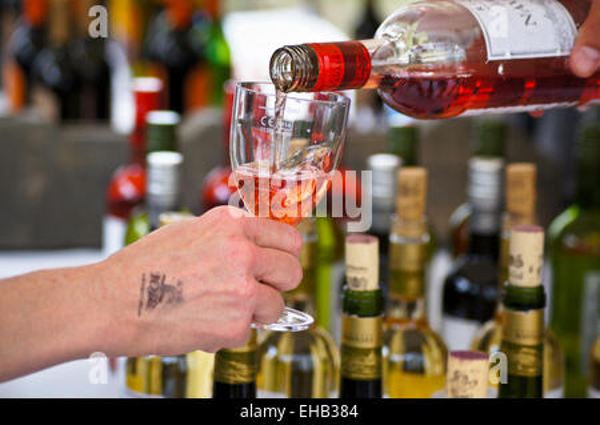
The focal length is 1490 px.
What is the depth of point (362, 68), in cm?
101.8
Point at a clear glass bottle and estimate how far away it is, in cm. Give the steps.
Location: (511, 219)
Edges: (511, 165), (548, 397)
Apparent size = sqrt((548 - 511)**2 + (397 - 165)**2) = 235 px
True size ~ 19.7 cm
Depth = focal length * true size / apparent size = 1490 * 19.7 / 235 = 124.9 cm
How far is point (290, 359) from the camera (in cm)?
118.1
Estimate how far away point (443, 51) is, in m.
1.050
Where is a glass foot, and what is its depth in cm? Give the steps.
Location: (290, 321)
Edges: (252, 327), (314, 319)
Apparent size = sqrt((314 - 252)**2 + (327 - 319)**2) = 63 px
True size ~ 4.2 cm
Depth = focal length * true size / apparent size = 1490 * 4.2 / 63 = 99.3 cm
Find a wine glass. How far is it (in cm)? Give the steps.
Location: (286, 157)
Edges: (283, 93), (286, 331)
Apparent size = sqrt((286 - 283)**2 + (331 - 93)**2) = 238 px
True size ~ 16.0 cm
Depth = focal length * true size / apparent size = 1490 * 16.0 / 238 = 100.2 cm
